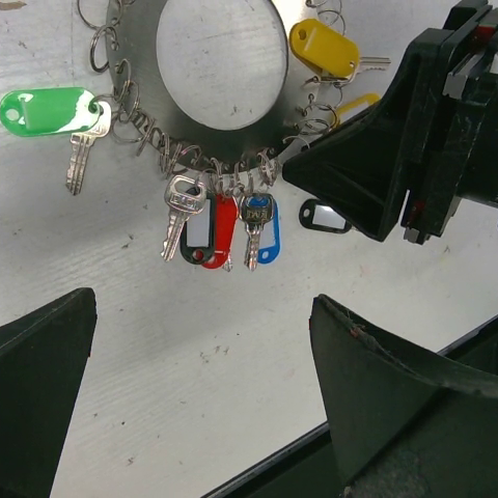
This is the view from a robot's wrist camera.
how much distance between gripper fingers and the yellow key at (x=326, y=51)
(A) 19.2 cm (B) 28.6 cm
A
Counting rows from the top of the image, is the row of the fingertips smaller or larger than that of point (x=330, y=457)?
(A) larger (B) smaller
B
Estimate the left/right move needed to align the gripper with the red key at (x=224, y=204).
Right 1.0 cm
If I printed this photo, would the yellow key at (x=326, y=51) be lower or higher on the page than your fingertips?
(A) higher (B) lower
A
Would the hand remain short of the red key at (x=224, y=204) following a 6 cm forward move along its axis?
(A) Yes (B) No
A
